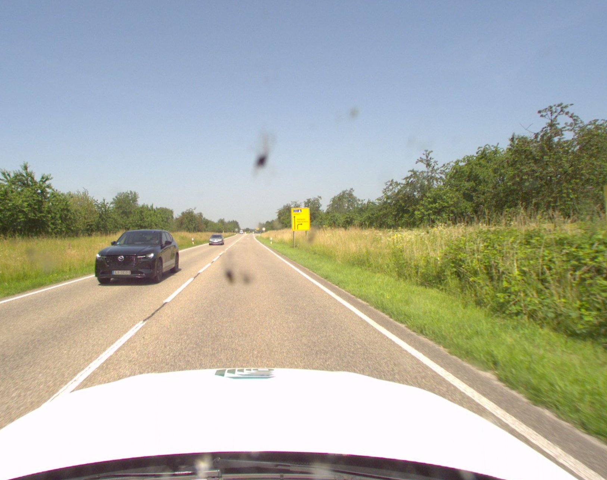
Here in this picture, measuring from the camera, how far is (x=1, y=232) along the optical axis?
2779cm

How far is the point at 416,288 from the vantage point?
376 inches

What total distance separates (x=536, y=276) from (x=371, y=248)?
29.7 ft

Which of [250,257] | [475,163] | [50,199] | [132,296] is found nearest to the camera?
[132,296]

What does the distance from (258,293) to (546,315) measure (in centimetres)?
556

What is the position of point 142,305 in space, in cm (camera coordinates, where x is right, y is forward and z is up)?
(-352, 739, -140)

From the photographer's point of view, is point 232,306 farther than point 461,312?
Yes

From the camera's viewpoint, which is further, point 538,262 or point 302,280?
point 302,280

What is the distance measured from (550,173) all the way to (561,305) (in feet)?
67.7

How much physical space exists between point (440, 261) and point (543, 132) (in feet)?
64.8

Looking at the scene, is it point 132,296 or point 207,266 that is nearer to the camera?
point 132,296

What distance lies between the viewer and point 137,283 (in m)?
10.5

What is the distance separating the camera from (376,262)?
44.2ft

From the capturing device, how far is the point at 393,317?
677 centimetres

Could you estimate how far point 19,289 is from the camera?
8872 mm

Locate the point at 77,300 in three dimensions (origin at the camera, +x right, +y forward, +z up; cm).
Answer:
(-525, 763, -141)

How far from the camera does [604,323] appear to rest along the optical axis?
5616 millimetres

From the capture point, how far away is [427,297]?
8.64 m

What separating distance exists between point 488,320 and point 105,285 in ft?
31.8

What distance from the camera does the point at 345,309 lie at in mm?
7449

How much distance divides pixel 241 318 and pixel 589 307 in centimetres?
519

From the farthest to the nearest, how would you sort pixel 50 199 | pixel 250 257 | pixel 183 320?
1. pixel 50 199
2. pixel 250 257
3. pixel 183 320

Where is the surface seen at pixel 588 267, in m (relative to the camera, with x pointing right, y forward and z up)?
(4.28, 6.52, -0.41)
